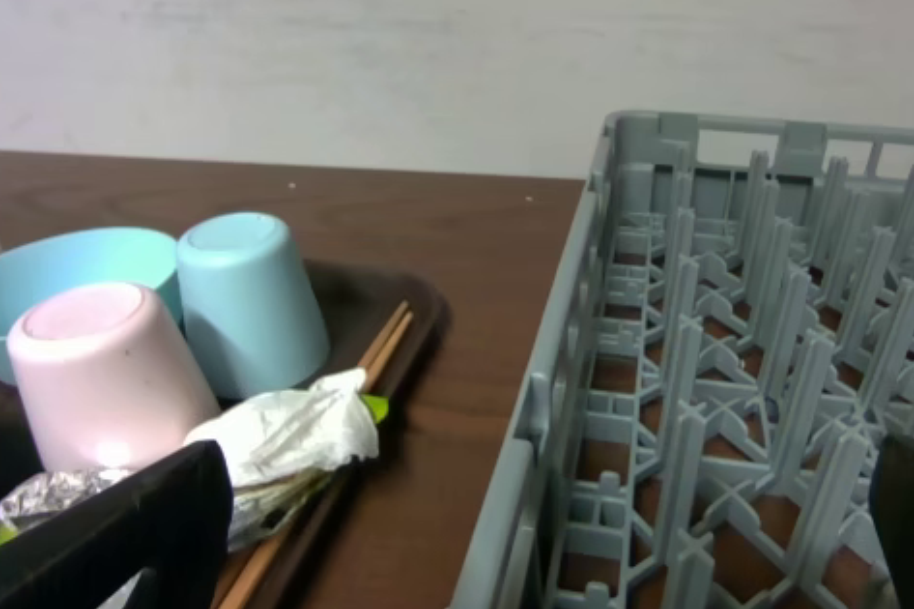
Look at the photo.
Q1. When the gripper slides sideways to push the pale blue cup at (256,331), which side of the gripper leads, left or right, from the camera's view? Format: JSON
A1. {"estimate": "left"}

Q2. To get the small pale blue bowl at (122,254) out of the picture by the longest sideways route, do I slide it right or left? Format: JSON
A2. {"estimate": "right"}

